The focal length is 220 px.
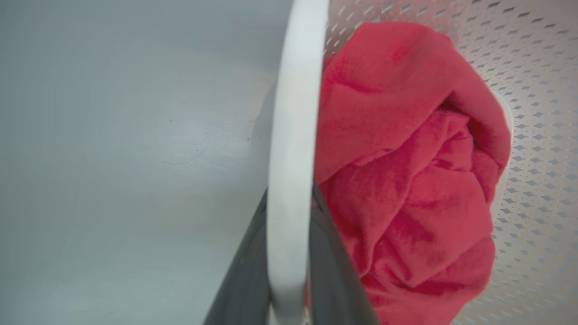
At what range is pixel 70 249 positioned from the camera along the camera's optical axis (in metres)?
0.19

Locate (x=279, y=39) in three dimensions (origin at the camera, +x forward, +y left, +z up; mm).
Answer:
(209, 10, 128)

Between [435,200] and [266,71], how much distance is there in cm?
17.9

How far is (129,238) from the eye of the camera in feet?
0.67

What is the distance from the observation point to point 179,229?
210 mm

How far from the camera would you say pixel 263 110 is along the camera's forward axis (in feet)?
0.70

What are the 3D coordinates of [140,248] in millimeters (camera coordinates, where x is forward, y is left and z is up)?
(205, 143, -71)

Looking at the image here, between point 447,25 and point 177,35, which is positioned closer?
point 447,25

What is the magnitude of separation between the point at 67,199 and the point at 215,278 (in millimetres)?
156

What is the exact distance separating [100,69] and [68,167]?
9.3cm

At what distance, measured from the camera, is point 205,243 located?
21.6cm

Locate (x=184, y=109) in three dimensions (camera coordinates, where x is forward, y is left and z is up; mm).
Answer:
(203, 98, 60)

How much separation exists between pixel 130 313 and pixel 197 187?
0.468 ft

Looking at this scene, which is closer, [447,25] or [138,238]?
[447,25]

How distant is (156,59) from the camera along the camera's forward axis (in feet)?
0.64

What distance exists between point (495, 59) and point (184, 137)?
274 mm

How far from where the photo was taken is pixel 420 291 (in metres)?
0.11

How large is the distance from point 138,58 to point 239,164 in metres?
0.13

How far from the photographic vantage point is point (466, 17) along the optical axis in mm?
136

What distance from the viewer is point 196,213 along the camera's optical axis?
0.21 meters
